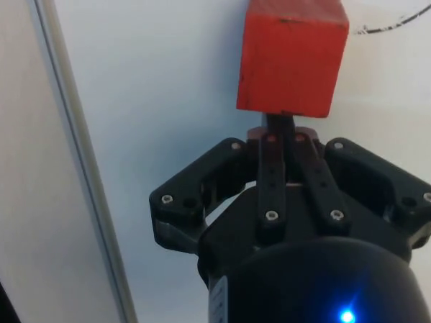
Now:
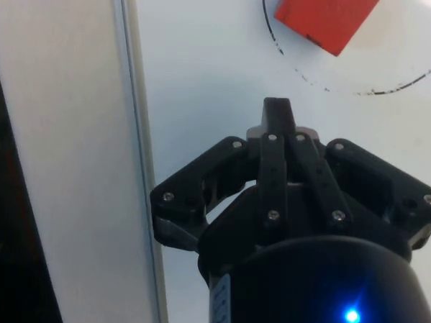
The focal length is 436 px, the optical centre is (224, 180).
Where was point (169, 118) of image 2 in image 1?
[103, 83]
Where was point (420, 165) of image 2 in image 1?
[430, 128]
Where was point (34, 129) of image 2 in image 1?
out of view
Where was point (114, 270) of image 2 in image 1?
[68, 268]
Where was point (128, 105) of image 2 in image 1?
[49, 68]
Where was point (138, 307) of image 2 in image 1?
[102, 307]
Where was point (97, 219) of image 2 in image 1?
[37, 212]
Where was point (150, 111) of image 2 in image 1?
[78, 74]
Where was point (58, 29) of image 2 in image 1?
out of view
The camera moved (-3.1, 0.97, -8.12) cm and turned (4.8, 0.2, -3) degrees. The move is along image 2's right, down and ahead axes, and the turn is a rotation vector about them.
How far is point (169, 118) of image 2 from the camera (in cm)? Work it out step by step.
Same point in image 1: (103, 83)
Lens distortion: small
Without the rotation = (103, 83) rotated by (-4.8, -0.2, 3) degrees = (107, 115)
Parallax in x = 107 - 169 = -62 px
Pixels from centre = 107 - 224 = -117 px
Depth = (focal length * move right - pixels from centre * move ahead) / parallax = (436 * (-3.1) - (-117) * (-8.12)) / (-62) = (-1351.6 - 950.04) / (-62) = -2301.64 / (-62) = 37.1 cm
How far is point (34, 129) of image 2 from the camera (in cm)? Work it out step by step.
Same point in image 1: out of view, so can't triangulate
Depth by eye ≈ 40.7 cm
